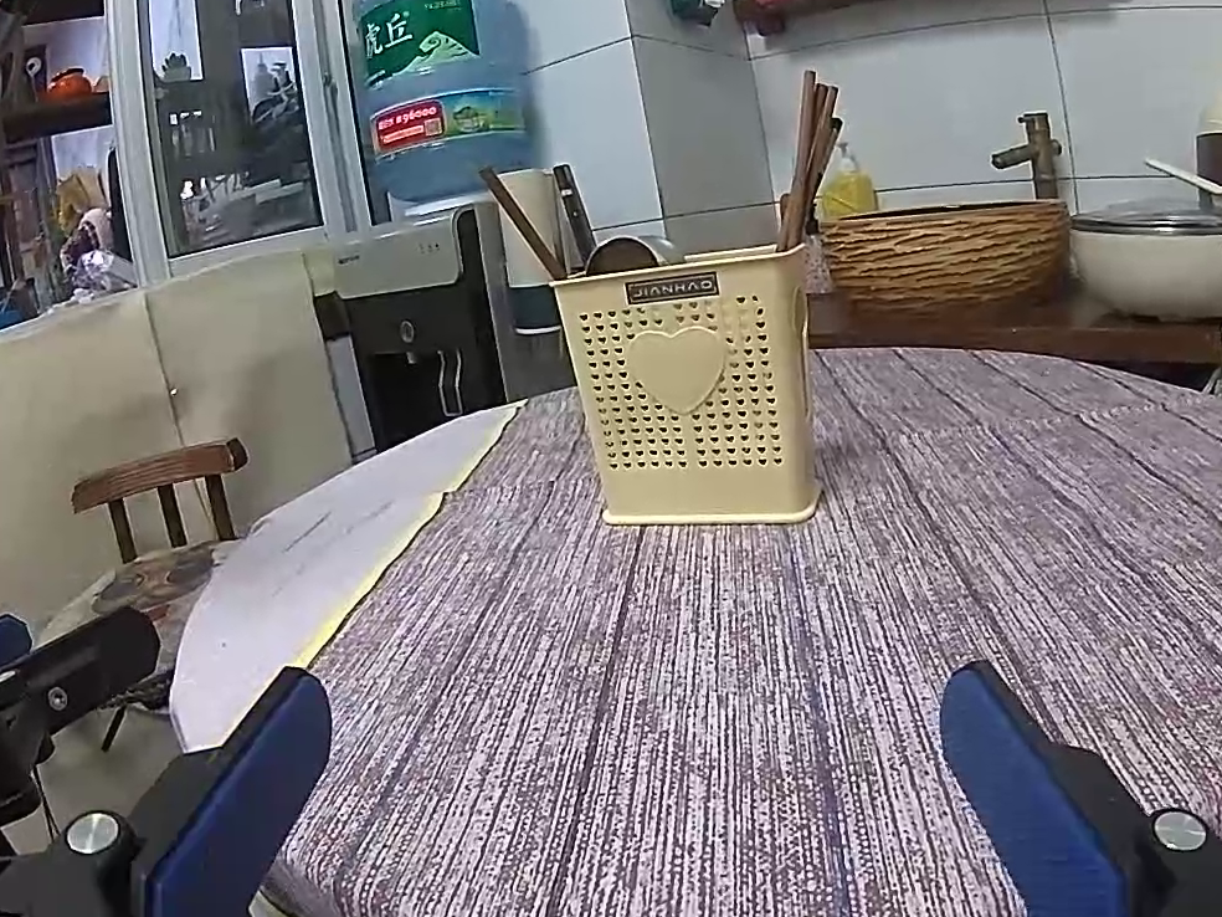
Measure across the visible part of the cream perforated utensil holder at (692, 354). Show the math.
Real size ≈ 13.3 cm
Opposite edges: (581, 397), (808, 383)
Apparent size = √((808 − 581)² + (397 − 383)²) = 227 px
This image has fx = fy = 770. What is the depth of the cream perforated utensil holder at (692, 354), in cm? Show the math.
Distance from the camera = focal length × real size / apparent size = 770 × 13.3 / 227 = 45.1 cm
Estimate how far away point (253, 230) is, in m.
1.147
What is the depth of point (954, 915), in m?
0.166
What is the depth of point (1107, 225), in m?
0.746
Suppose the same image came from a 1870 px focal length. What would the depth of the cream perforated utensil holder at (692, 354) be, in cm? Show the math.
Distance from the camera = focal length × real size / apparent size = 1870 × 13.3 / 227 = 109.6 cm
